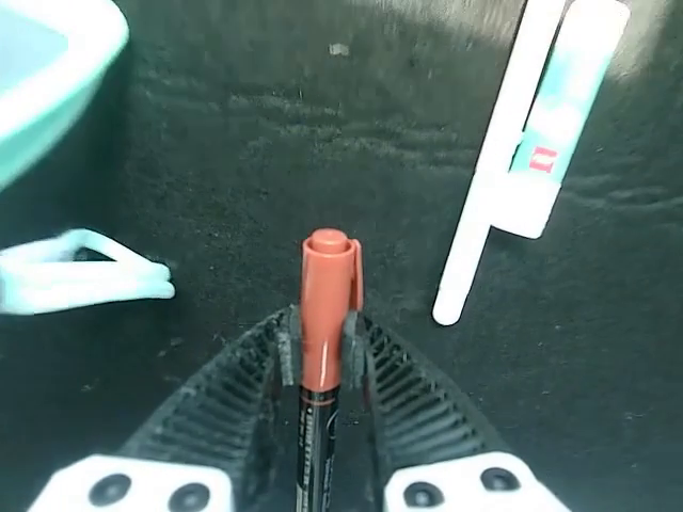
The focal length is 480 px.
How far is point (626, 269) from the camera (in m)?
0.22
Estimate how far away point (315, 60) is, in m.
0.20
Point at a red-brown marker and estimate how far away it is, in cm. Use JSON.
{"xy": [322, 309], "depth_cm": 13.3}
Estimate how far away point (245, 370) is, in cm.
10.8
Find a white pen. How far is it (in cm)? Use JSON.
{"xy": [495, 193], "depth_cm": 21.2}
